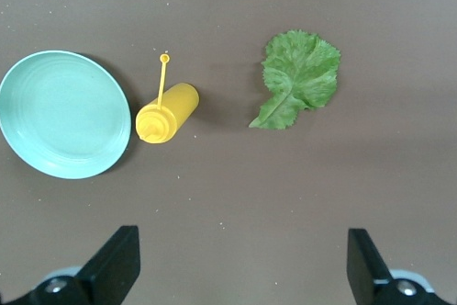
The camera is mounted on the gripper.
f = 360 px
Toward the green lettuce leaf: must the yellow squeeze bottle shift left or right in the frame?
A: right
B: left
A
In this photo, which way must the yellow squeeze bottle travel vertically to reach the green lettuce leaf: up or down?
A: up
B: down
A
